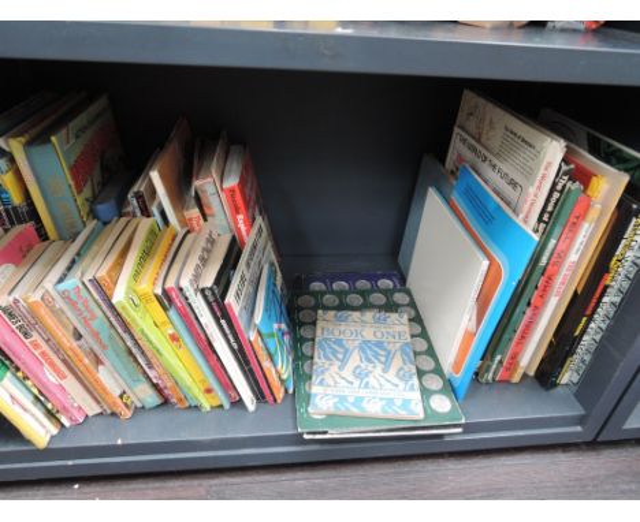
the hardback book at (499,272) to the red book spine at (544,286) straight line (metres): 0.076
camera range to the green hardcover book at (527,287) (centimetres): 62.8
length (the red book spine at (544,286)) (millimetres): 239
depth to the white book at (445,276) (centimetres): 70.7
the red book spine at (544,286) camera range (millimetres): 628
